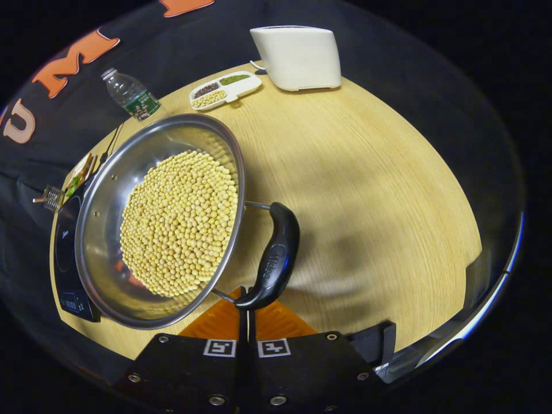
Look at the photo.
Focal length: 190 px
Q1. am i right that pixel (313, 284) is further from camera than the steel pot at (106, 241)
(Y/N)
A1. N

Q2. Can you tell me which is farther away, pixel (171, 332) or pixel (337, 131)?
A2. pixel (337, 131)

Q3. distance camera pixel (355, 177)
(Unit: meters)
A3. 0.191 metres

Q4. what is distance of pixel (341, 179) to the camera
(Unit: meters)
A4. 0.192 metres

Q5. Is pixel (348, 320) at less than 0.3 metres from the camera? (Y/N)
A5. Y

